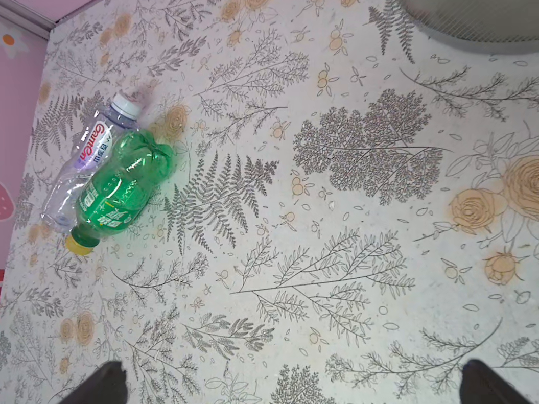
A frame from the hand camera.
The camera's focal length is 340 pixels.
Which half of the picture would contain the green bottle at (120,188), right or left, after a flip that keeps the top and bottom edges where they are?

Right

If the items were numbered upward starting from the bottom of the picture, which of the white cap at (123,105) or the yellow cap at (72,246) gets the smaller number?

The yellow cap

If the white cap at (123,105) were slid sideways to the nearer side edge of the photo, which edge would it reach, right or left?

Left

